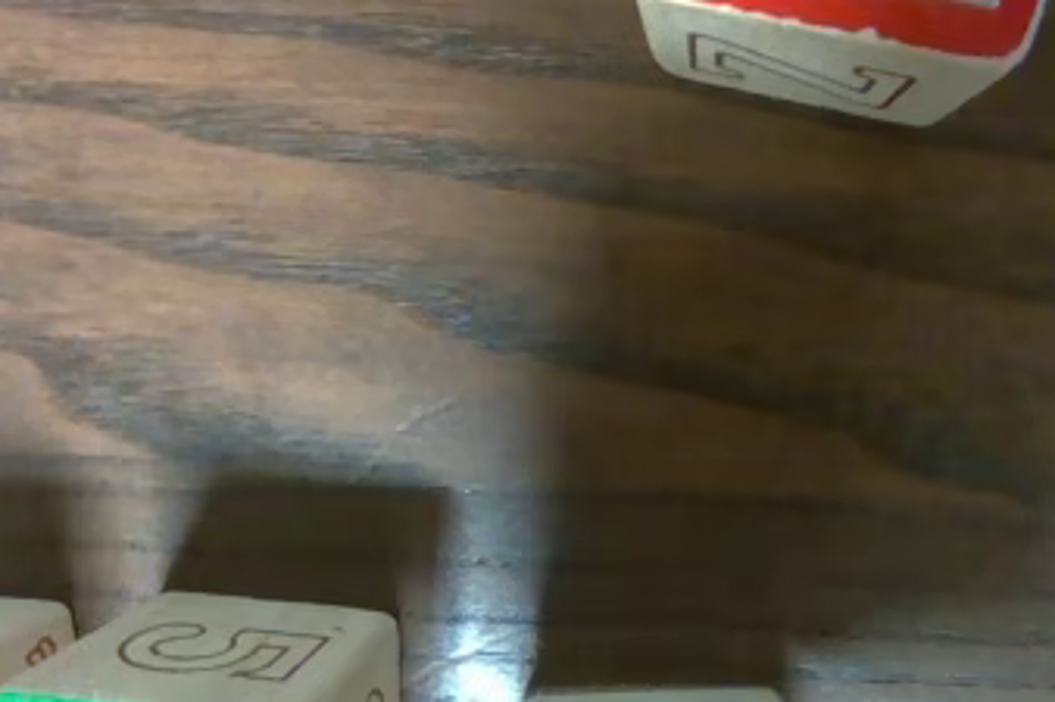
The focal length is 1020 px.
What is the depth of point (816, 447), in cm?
10.9
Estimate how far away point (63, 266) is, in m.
0.11
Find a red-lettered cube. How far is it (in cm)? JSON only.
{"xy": [850, 4], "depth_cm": 7.3}
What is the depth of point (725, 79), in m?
0.10
